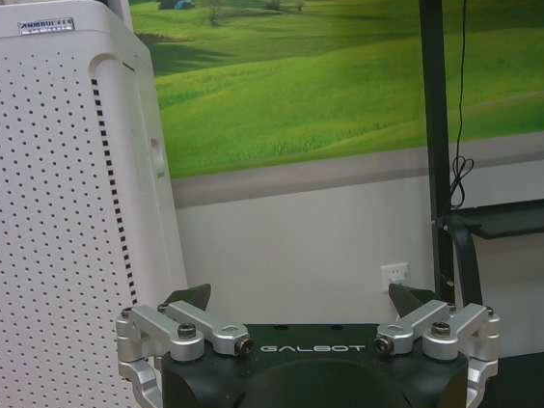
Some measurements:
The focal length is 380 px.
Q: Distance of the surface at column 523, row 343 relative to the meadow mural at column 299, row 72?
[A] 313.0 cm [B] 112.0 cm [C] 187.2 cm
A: [B]
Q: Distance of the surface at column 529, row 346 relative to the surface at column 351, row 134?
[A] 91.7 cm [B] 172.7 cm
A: [A]
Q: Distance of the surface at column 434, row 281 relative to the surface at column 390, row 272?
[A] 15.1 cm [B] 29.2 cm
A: [A]
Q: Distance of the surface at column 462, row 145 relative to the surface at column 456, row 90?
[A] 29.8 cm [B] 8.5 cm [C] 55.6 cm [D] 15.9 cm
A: [D]
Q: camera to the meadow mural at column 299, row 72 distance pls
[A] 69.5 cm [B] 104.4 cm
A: [B]
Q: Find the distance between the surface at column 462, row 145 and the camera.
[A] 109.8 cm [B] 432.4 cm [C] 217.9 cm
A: [A]
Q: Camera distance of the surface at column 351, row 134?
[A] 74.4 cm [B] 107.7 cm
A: [B]
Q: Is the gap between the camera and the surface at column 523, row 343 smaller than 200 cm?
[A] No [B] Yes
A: [B]
